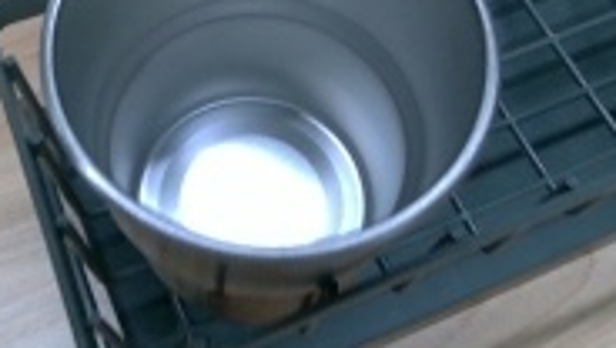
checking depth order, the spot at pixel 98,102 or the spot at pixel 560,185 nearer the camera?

the spot at pixel 98,102

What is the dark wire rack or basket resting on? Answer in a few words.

A light wood-look surface

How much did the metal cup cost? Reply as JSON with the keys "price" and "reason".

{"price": null, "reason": "The photo can't show what the cup cost."}

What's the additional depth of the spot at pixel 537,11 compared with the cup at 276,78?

6.1 cm

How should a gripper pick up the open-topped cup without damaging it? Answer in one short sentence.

Grip it gently by its rim or sides and lift it straight up, keeping it upright.

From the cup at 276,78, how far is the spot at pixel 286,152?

1.9 cm

